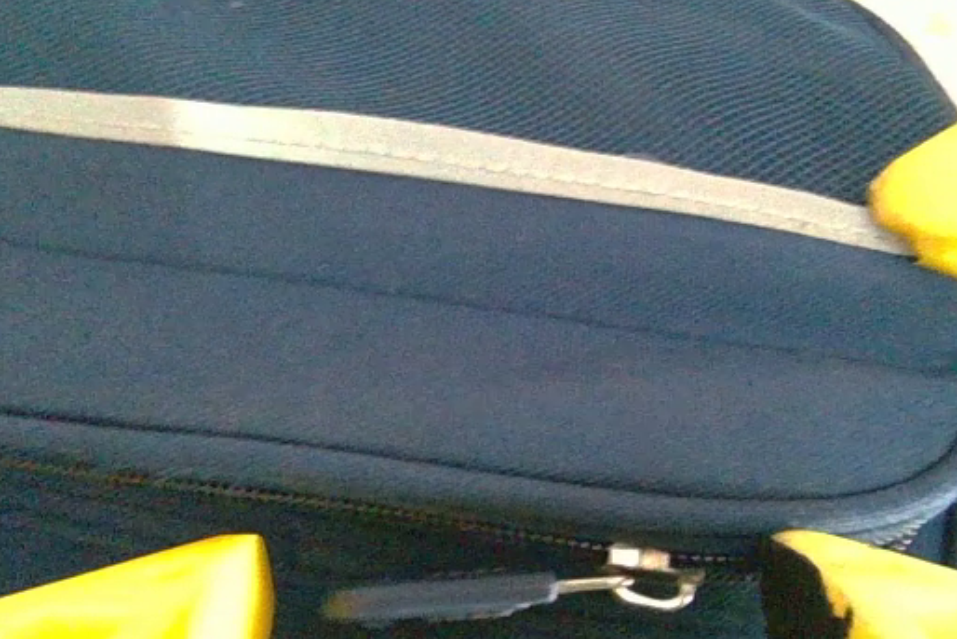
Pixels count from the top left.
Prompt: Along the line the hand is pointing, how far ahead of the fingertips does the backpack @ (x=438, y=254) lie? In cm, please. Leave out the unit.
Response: 3.5

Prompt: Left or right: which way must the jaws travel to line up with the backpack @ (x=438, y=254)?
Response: left

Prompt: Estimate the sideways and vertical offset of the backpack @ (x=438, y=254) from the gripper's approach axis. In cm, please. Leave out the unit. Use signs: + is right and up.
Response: (-1.2, 2.9)

